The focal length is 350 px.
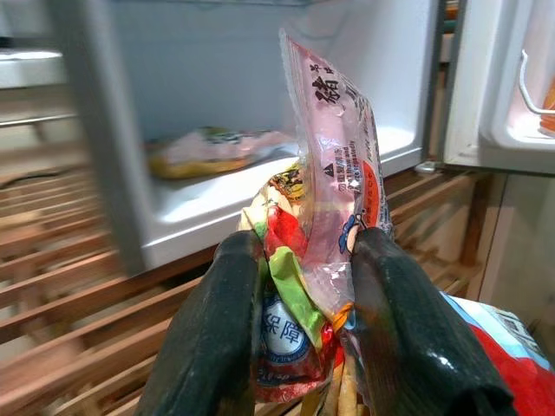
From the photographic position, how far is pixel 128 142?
0.278 metres

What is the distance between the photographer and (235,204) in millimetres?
349

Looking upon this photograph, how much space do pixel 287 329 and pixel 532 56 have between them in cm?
43.5

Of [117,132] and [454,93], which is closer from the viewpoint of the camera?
[117,132]

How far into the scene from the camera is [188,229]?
0.327 metres

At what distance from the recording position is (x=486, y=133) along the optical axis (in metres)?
0.405

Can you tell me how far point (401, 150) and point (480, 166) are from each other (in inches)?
4.15

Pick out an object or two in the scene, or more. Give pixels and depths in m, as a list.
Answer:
- snack packet (335, 225): 0.094 m

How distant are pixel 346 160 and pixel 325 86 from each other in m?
0.023

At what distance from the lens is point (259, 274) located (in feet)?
0.258

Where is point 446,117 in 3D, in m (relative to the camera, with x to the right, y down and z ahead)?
(0.222, -0.120, 0.471)

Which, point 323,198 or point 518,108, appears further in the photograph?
point 518,108

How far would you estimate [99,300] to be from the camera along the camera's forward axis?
0.283 m

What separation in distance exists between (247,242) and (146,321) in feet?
0.702

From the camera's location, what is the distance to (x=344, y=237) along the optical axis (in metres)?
0.093

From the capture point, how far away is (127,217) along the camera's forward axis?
295 millimetres

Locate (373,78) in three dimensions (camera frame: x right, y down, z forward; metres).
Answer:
(0.141, -0.197, 0.538)

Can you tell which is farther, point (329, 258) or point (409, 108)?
point (409, 108)
